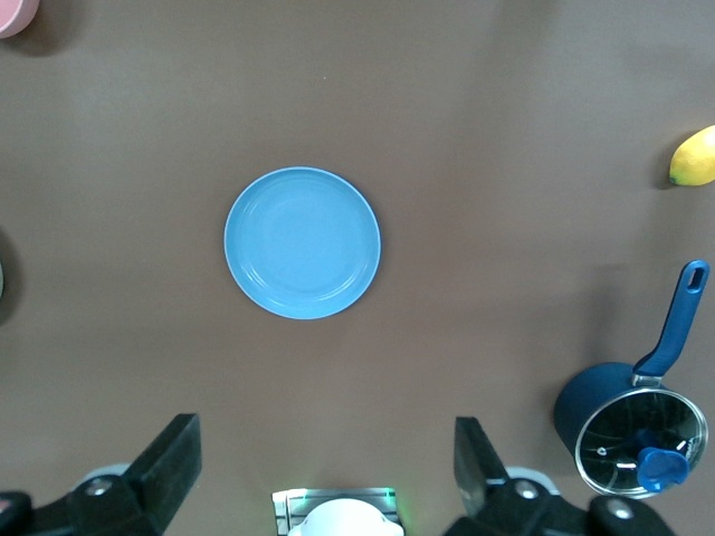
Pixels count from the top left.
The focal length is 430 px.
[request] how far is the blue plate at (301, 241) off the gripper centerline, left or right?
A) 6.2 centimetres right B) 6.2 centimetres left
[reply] B
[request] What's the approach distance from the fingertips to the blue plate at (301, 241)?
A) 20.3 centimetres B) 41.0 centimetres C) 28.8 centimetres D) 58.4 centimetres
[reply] B
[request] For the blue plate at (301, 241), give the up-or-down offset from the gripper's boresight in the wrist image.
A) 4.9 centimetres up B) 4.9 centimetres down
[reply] A
